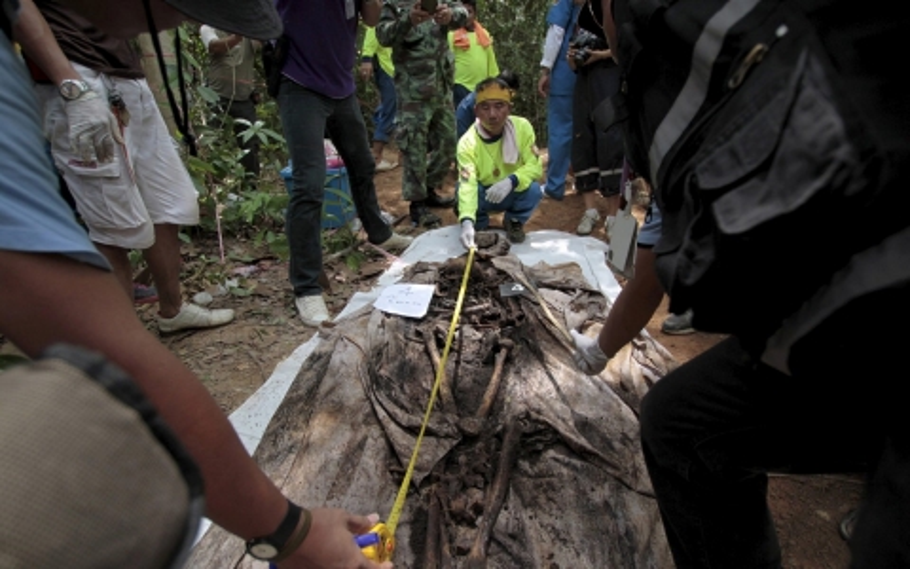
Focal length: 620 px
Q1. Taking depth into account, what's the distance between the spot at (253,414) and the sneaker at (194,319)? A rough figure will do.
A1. The sneaker at (194,319) lies at a distance from the spot at (253,414) of about 0.6 m.

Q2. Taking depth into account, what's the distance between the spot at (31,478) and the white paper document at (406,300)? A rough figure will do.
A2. The white paper document at (406,300) lies at a distance from the spot at (31,478) of about 1.5 m.

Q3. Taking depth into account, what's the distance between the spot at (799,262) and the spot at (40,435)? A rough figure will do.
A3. The spot at (40,435) lies at a distance from the spot at (799,262) of about 0.8 m.

